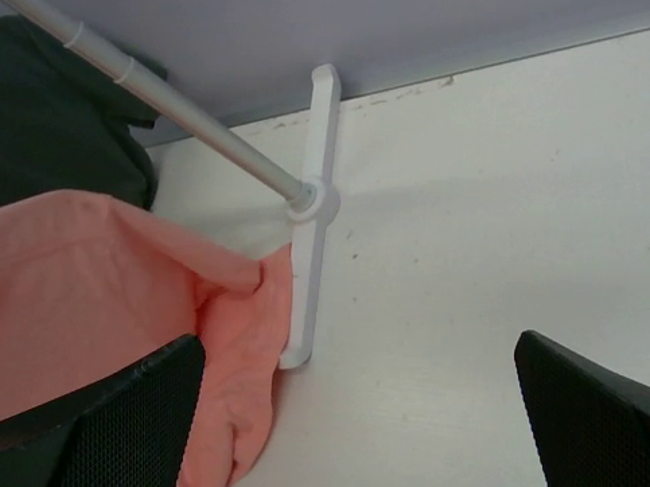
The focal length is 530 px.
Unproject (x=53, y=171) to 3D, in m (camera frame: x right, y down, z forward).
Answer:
(-0.321, -0.085, 0.653)

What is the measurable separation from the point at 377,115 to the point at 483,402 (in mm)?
347

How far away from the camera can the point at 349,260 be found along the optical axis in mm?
555

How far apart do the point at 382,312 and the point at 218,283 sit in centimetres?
18.8

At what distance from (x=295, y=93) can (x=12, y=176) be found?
34.4 cm

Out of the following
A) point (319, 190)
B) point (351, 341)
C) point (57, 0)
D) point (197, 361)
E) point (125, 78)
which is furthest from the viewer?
point (57, 0)

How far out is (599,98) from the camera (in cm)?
47.1

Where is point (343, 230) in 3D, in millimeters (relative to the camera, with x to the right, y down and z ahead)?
(21, -13, 575)

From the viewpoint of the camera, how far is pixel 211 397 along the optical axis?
542mm

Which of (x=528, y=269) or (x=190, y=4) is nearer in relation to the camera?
(x=528, y=269)

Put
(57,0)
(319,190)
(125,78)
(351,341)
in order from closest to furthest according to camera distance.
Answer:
1. (125,78)
2. (351,341)
3. (319,190)
4. (57,0)

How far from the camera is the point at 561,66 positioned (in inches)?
19.95

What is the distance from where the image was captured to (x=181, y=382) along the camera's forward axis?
13.2cm

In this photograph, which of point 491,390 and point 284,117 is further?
point 284,117

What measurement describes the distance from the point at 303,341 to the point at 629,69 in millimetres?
398

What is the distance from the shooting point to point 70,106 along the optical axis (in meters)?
0.674

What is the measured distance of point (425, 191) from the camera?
53.6 cm

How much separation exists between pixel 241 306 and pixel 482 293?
26.2 centimetres

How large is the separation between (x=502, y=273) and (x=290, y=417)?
0.248 m

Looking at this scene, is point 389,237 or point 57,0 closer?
point 389,237

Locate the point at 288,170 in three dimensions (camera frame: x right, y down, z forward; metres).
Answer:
(-0.044, -0.089, 0.660)

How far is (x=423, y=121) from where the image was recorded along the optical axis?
57.5 centimetres

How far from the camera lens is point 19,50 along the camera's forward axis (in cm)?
63.1
